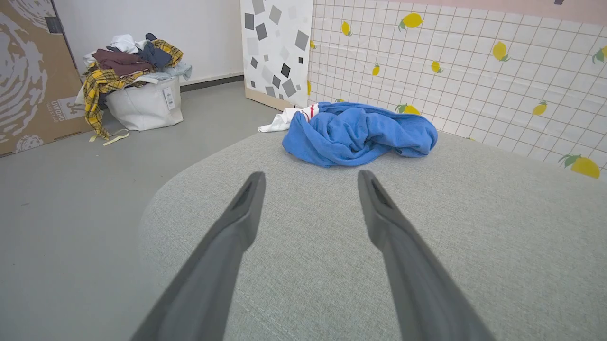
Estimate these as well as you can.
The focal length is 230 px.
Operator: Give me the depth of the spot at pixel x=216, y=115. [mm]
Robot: About 1403mm.
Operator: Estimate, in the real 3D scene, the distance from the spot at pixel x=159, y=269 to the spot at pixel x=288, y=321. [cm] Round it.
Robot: Close to 18cm.
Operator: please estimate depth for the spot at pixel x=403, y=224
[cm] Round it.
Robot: Around 7cm.
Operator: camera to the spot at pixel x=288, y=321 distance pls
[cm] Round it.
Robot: About 19cm.
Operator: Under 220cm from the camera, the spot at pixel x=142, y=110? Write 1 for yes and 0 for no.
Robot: 1
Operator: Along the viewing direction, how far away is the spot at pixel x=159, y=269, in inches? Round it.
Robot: 10in or so.
